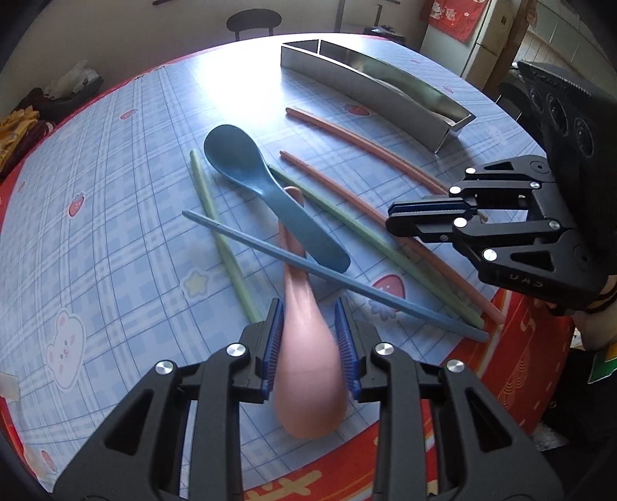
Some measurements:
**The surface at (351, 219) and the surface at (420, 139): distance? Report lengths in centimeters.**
14.7

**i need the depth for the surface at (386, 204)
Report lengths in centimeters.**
17.3

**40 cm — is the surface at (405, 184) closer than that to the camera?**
yes

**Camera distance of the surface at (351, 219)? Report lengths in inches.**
6.2

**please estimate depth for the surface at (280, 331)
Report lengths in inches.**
4.1

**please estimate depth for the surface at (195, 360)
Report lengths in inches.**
4.4

